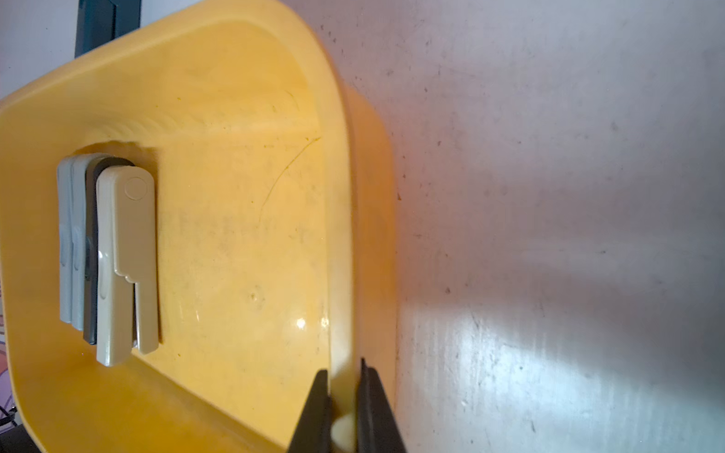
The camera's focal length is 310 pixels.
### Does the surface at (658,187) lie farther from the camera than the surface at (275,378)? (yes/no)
No

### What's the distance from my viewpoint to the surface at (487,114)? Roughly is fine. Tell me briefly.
Around 12 centimeters.

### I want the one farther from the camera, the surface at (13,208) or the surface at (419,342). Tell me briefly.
The surface at (13,208) is the more distant one.

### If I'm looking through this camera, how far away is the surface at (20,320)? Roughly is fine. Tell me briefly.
Looks like 24 centimeters.

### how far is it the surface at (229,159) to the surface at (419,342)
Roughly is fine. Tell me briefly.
Around 14 centimeters, point to point.

